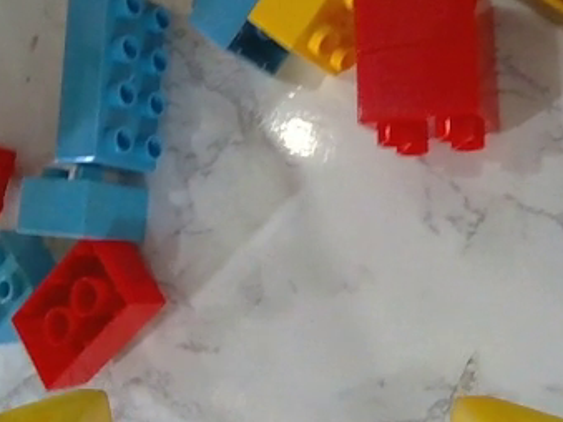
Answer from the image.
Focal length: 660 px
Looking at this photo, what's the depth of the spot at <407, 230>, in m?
0.195 meters
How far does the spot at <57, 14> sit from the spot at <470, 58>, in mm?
189 millimeters
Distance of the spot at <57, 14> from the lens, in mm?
274 millimeters
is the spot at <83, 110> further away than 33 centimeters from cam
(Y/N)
N
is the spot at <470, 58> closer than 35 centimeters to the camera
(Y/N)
Y
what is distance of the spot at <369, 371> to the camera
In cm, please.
19.7 centimeters
